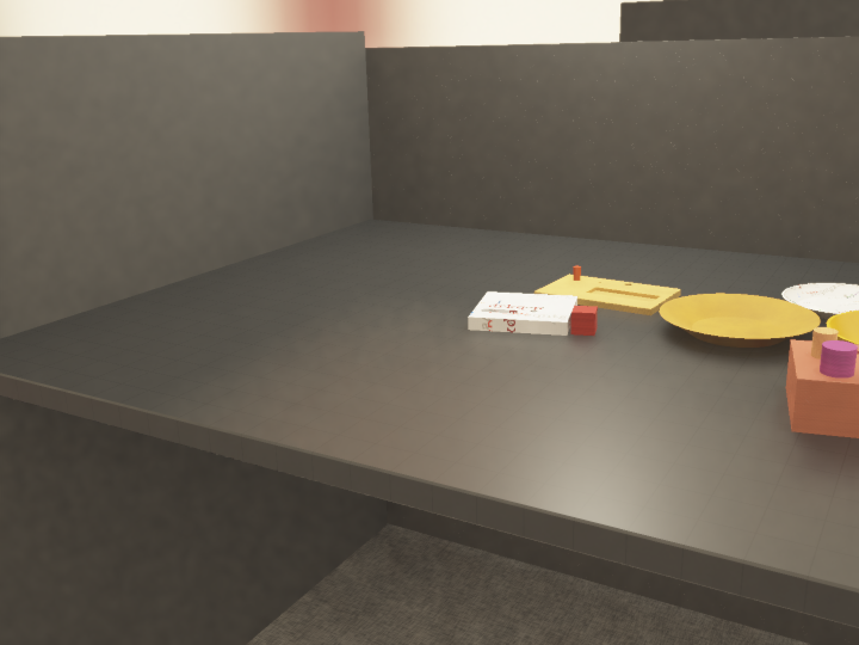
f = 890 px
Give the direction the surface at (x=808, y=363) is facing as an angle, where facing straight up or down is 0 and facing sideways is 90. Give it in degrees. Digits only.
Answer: 0
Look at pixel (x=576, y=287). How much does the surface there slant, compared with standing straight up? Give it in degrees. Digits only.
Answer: 90
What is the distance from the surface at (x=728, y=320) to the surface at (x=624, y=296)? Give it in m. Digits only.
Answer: 0.16
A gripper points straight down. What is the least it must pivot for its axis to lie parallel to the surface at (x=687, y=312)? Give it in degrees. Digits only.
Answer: 62
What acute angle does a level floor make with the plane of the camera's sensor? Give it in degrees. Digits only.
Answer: 72
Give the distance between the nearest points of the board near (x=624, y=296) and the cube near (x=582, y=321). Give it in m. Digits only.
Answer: 0.09
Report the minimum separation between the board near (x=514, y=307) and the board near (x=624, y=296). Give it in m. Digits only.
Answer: 0.02
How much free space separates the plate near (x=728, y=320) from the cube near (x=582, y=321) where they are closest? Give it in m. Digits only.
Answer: 0.08
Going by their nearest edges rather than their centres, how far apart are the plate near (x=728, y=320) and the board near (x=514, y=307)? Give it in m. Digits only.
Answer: 0.11
